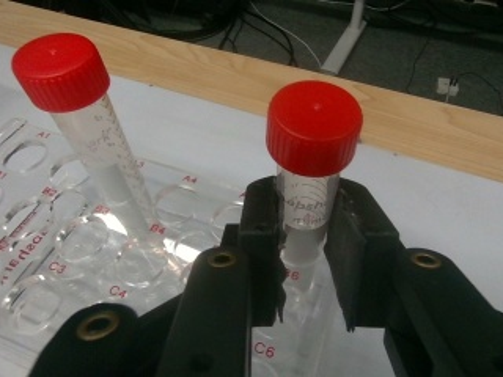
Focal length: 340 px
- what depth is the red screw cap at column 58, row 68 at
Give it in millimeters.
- It's roughly 84mm from the lens.
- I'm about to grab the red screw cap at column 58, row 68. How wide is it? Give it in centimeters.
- Maybe 2.0cm.
